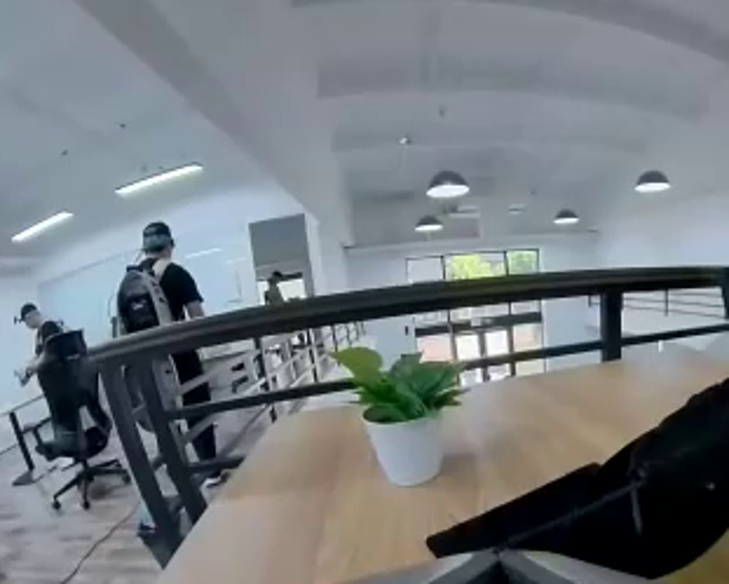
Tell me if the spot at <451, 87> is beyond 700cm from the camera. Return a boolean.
False
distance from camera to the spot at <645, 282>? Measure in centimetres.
Depth: 87.2cm.
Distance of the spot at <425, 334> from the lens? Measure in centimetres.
I'd estimate 718.0cm.
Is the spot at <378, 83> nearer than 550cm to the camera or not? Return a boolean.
True
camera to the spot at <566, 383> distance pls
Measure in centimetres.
It's 69.1cm away.
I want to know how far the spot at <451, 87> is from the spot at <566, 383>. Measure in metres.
That's roughly 4.453m.
